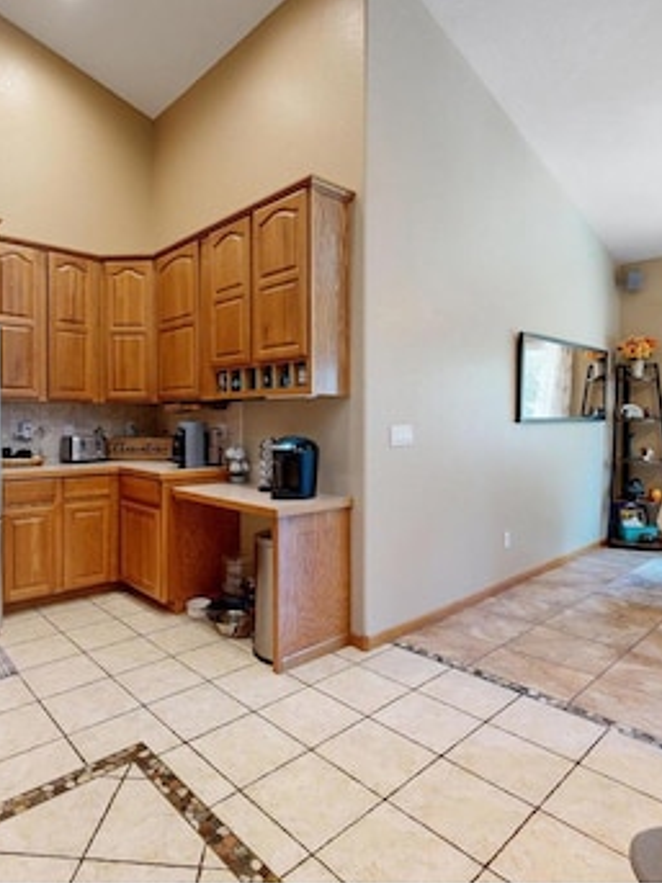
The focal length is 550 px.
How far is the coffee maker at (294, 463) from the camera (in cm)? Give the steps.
Edges: (294, 435), (294, 499)
Real size ≈ 35.0 cm
Size in the image = 499 − 435 = 64 px
Distance from the camera = focal length × real size / size in the image = 550 × 35.0 / 64 = 300.8 cm
